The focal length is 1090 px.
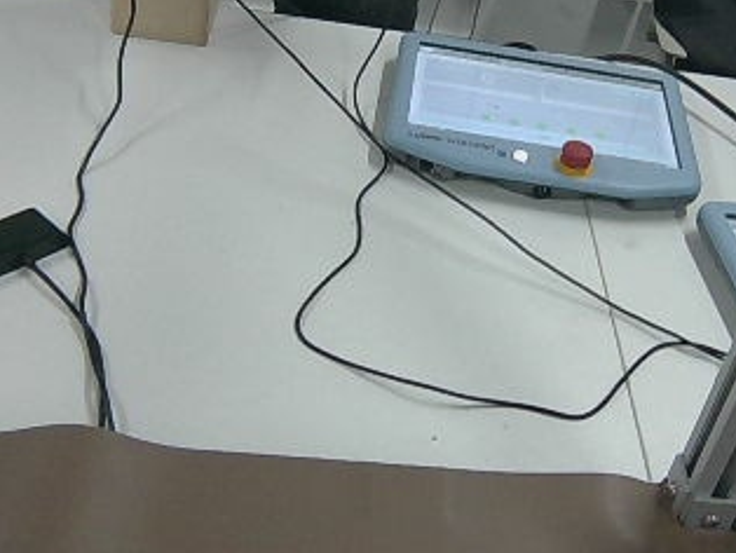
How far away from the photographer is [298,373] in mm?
805

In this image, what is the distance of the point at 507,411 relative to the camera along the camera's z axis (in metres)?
0.80

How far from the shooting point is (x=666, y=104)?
1142mm

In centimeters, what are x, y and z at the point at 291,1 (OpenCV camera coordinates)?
(-9.0, -32.8, 129.1)

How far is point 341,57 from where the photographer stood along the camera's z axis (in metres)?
1.18

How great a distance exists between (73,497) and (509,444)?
32.5 cm

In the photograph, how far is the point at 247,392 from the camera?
784 mm

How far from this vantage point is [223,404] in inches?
30.45

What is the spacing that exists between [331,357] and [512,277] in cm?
19.0

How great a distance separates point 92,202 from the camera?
92.7 cm

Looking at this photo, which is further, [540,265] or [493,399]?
[540,265]

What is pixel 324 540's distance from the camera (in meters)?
0.56

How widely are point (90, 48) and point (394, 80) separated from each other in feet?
1.01

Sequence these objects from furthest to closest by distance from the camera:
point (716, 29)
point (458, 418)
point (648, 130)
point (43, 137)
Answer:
point (716, 29), point (648, 130), point (43, 137), point (458, 418)

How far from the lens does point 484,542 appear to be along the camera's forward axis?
0.57 meters

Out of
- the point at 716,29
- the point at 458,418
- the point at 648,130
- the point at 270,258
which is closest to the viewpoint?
the point at 458,418

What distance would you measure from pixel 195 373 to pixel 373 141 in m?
0.36

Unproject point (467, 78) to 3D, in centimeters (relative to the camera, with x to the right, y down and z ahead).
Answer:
(10.4, -20.8, 112.5)

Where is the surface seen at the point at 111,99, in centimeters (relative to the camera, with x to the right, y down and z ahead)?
(-24.2, -16.9, 105.5)

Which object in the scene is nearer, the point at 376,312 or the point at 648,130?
the point at 376,312

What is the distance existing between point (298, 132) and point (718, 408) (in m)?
0.61

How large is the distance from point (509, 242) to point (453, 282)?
3.34 inches
